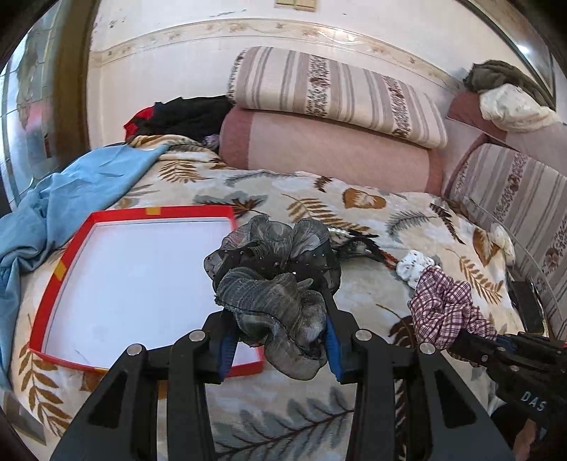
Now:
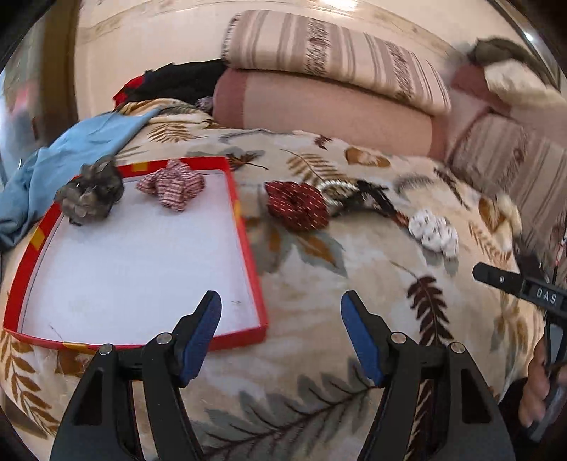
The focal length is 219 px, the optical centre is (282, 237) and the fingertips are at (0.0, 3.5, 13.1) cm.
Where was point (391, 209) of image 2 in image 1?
[381, 254]
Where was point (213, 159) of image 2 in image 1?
[220, 206]
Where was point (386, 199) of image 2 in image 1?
[376, 246]
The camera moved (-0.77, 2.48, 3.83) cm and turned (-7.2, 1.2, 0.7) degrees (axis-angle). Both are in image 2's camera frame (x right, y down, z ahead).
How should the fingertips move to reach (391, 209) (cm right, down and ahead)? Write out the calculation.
In image 1: (381, 254)
Lens distortion: too large to triangulate
Estimated depth ≈ 28.7 cm
Right of the camera ≈ 15.9 cm
Down from the camera ≈ -4.1 cm
From the fingertips = (right, down, depth) - fingertips = (15.9, -4.1, 28.7) - (0.0, 3.5, 13.1) = (15.9, -7.6, 15.6) cm
Between the fingers? no
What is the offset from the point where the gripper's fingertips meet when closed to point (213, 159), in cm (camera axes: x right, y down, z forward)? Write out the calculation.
In image 1: (220, 206)
Lens distortion: too large to triangulate
Estimated depth ≈ 29.5 cm
Right of the camera ≈ -10.2 cm
Down from the camera ≈ -11.6 cm
From the fingertips = (right, down, depth) - fingertips = (-10.2, -11.6, 29.5) - (0.0, 3.5, 13.1) = (-10.2, -15.1, 16.4) cm
Between the fingers? no
